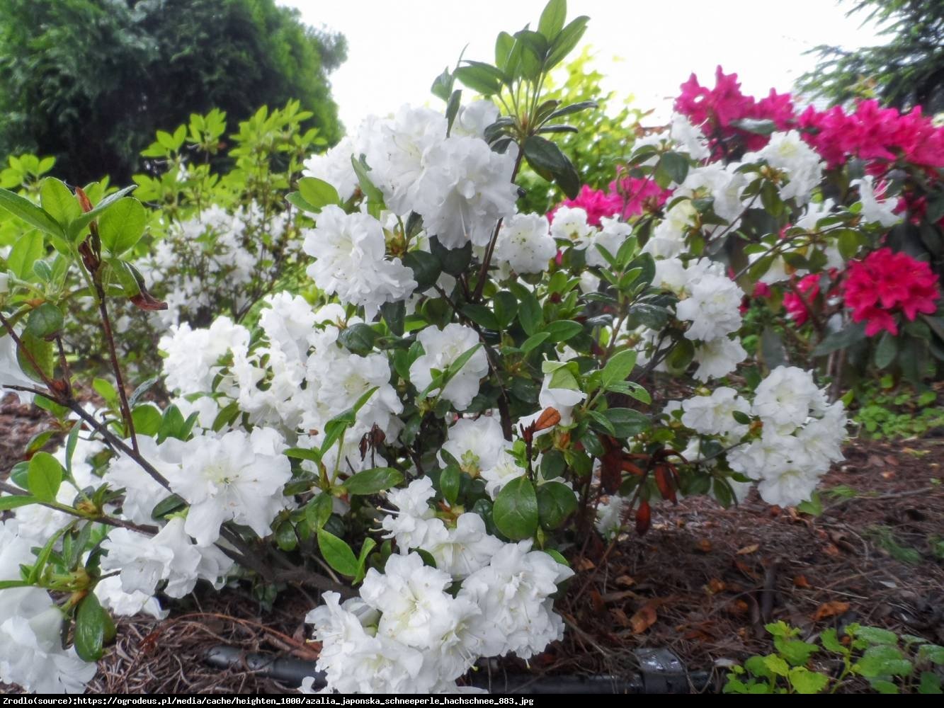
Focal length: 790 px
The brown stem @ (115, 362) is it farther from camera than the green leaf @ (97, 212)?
Yep
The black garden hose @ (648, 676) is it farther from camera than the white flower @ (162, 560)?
Yep
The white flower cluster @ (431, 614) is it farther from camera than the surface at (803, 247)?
Nope
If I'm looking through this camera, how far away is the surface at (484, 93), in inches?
16.3 in
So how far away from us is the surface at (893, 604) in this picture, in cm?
54.5 cm
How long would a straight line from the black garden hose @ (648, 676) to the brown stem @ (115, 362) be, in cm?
33.8 cm
